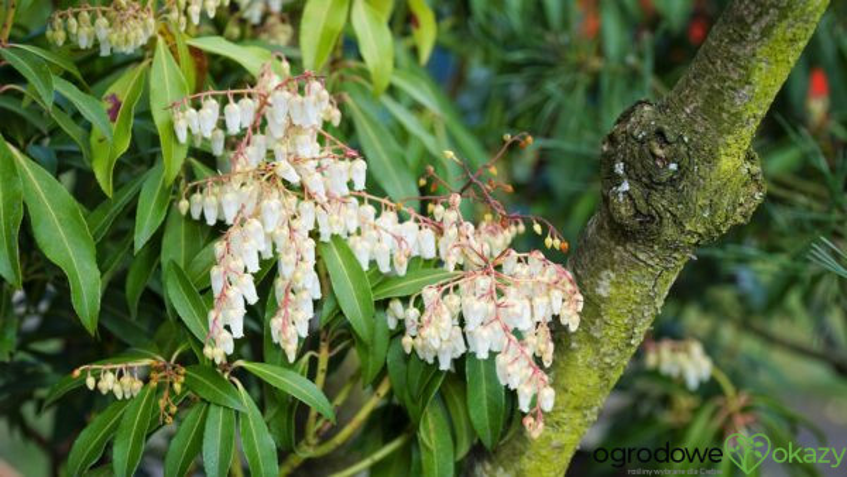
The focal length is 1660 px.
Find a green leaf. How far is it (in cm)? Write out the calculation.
Location: (62, 236)
Edges: (13, 148), (96, 326)
Size in the image = sqrt((96 - 13)^2 + (326 - 148)^2) = 196 px
Actual size: about 6.3 cm
Distance = focal length * actual size / size in the image = 1660 * 6.3 / 196 = 53.4 cm
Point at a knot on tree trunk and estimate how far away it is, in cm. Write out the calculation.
Location: (675, 181)
Edges: (602, 153), (754, 209)
Size in the image = sqrt((754 - 602)^2 + (209 - 153)^2) = 162 px
Actual size: about 5.1 cm
Distance = focal length * actual size / size in the image = 1660 * 5.1 / 162 = 52.3 cm
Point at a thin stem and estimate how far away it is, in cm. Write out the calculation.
Location: (318, 384)
Edges: (309, 441), (325, 332)
Size in the image = sqrt((325 - 309)^2 + (441 - 332)^2) = 110 px
Actual size: about 3.7 cm
Distance = focal length * actual size / size in the image = 1660 * 3.7 / 110 = 55.8 cm
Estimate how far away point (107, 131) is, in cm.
52.8
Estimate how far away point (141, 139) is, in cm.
59.8
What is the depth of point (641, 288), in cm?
53.9
